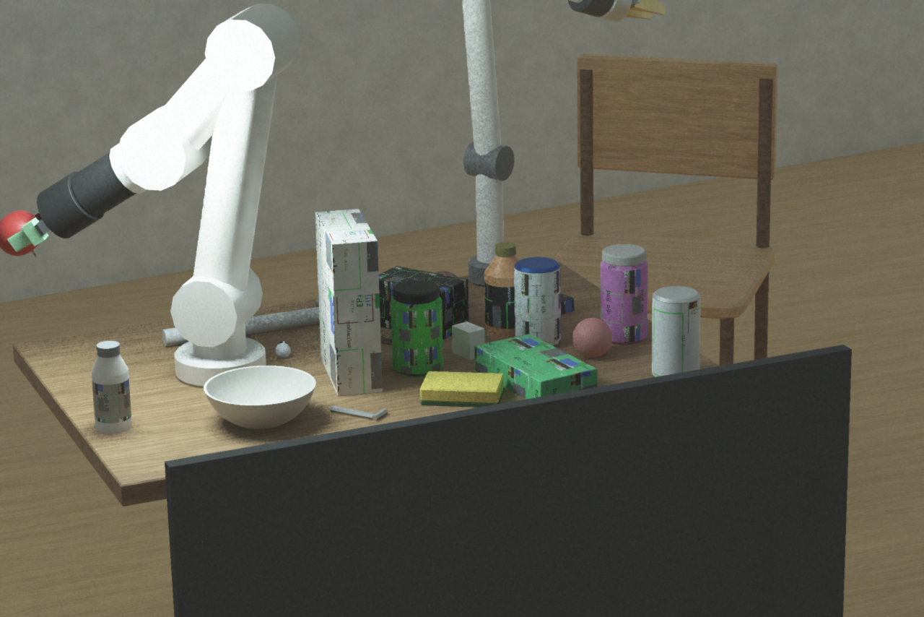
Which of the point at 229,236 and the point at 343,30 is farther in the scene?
the point at 343,30

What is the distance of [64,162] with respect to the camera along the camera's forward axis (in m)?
6.405

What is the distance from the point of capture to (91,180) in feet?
11.283

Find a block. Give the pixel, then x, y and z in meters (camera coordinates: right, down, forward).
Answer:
(466, 339), at (0.007, 0.044, 3.544)

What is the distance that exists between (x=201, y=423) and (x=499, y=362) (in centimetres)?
42.2

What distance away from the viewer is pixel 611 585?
314.4cm

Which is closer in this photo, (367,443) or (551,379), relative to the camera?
(367,443)

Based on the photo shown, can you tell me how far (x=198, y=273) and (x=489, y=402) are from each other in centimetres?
44.5

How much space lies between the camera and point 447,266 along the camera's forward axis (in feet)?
21.798

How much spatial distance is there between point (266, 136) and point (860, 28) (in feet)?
14.463

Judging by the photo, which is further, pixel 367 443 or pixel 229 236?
pixel 229 236

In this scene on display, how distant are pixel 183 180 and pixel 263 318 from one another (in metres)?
2.965

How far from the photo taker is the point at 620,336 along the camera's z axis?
141.17 inches

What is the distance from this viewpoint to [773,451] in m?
3.182

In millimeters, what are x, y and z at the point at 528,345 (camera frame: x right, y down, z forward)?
(92, 52, 3489)

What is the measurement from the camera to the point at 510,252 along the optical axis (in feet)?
11.837

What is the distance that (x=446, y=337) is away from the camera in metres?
3.636

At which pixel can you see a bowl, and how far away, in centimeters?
(260, 395), 338.7 centimeters

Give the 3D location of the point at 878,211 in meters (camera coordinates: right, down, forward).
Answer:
(1.177, -0.274, 7.041)
